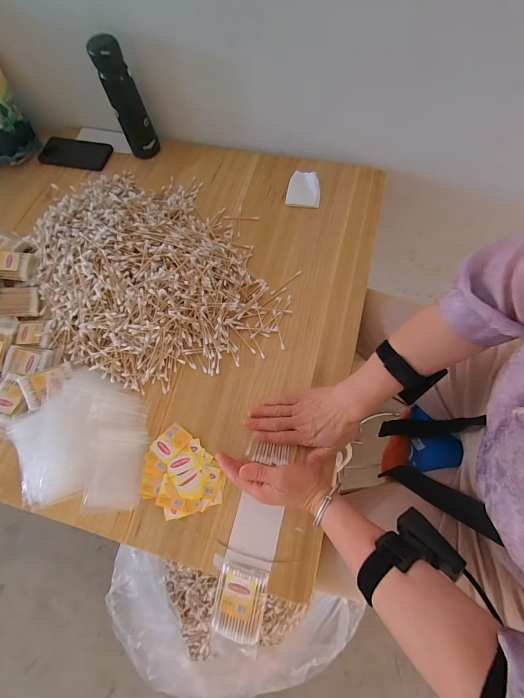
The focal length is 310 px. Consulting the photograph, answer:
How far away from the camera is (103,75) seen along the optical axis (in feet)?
1.653

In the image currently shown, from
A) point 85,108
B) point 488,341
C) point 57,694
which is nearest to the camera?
point 488,341

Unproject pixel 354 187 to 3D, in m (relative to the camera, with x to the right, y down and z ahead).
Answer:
(0.163, -0.285, 0.540)

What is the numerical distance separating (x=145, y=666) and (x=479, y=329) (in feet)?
2.600

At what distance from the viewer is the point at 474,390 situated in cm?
42.7

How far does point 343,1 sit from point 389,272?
0.603 m

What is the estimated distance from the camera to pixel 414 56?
1.164ft

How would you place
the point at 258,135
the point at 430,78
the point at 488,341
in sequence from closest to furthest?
1. the point at 488,341
2. the point at 430,78
3. the point at 258,135

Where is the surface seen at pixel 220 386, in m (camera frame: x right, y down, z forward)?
(-0.065, 0.059, 0.478)

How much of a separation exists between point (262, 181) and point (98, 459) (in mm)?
554

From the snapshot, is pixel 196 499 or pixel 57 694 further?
pixel 57 694

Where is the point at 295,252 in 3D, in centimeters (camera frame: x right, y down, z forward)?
(6.1, -17.3, 54.4)

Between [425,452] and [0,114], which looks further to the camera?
[0,114]

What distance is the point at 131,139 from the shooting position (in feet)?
1.941

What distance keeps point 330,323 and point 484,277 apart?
0.233 metres

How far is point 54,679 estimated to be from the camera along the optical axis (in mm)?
755

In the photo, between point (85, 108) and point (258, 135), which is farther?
point (85, 108)

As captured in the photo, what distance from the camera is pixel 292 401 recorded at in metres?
0.447

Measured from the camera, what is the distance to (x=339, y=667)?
0.742 metres

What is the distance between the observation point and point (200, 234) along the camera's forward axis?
53.2 centimetres

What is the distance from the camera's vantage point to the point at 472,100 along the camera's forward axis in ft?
1.422

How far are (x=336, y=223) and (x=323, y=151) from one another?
138 millimetres

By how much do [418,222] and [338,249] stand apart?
275mm
